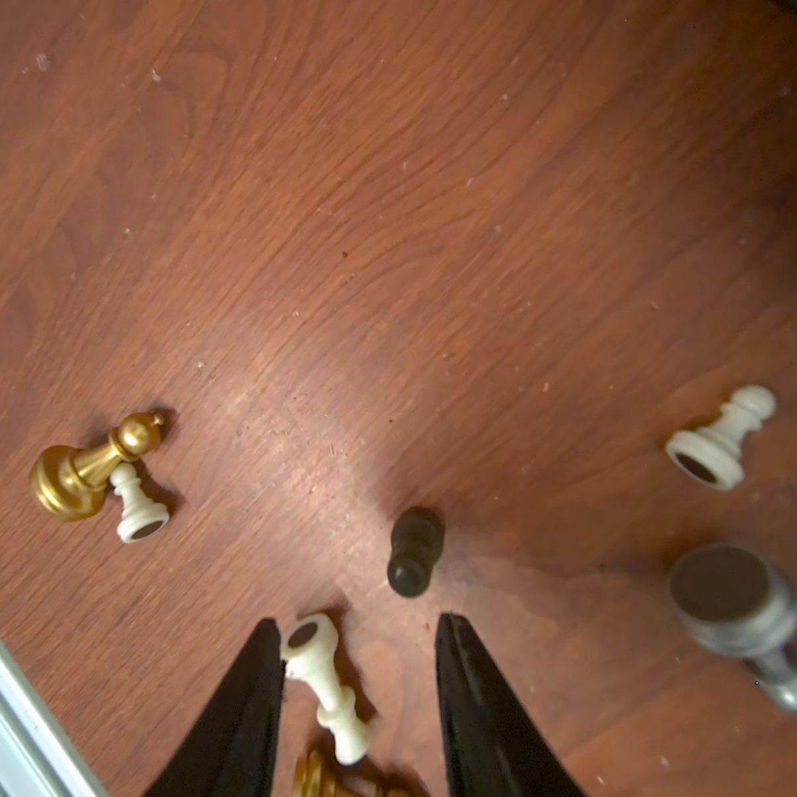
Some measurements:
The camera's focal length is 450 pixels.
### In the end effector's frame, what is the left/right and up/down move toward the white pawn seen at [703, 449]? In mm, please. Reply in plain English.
It's 81 mm right and 27 mm up in the gripper's frame.

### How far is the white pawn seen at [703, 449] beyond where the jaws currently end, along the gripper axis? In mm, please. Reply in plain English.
Looks like 30 mm.

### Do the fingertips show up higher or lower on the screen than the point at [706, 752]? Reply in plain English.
In the picture, the fingertips appear higher than the point at [706, 752].

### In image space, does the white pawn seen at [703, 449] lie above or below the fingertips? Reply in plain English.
In the image, the white pawn seen at [703, 449] is above the fingertips.

